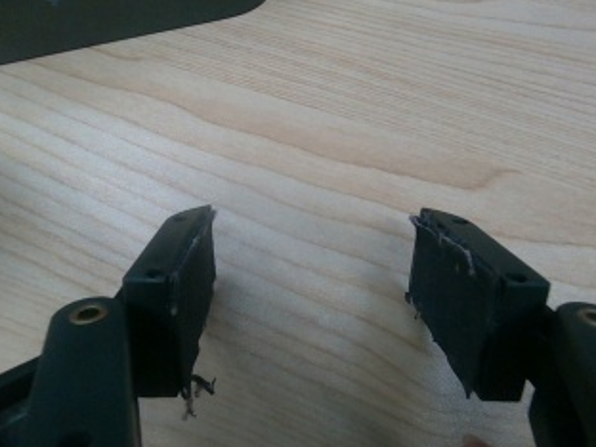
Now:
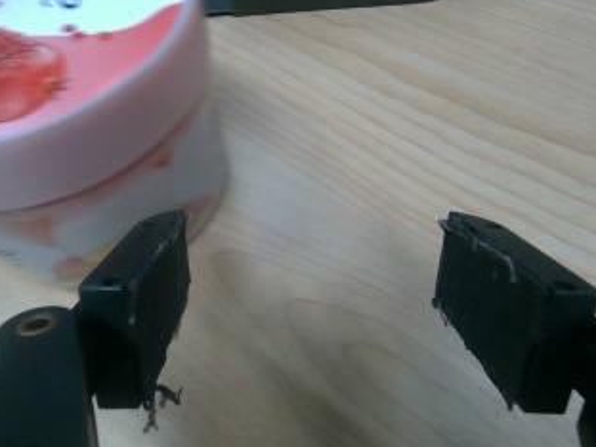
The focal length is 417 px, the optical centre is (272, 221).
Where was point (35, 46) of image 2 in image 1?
out of view
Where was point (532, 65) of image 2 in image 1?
[364, 78]
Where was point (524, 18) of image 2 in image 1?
[350, 21]
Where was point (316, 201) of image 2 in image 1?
hidden
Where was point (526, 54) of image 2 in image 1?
[356, 65]
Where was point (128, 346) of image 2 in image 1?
on the gripper
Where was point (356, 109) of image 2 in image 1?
[151, 174]
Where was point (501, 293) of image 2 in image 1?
on the gripper
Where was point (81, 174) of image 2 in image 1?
out of view
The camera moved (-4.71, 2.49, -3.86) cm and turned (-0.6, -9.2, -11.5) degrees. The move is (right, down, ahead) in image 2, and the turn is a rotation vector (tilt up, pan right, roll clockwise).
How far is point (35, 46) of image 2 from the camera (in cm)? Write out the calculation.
In image 1: out of view, so can't triangulate
Depth ≈ 8.7 cm
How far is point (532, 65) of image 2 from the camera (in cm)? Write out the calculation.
In image 1: (364, 78)
Lens distortion: small
With the camera's turn undone = (364, 78) rotated by (0.6, 9.2, 11.5) degrees = (467, 94)
Disparity in x = 467 - 532 = -65 px
Pixels from centre = 467 - 272 = 195 px
Depth = (focal length × move right - pixels from centre × move ahead) / disparity = (417 × (-4.71) - 195 × (-3.86)) / (-65) = (-1964.07 - (-752.7)) / (-65) = -1211.37 / (-65) = 18.6 cm
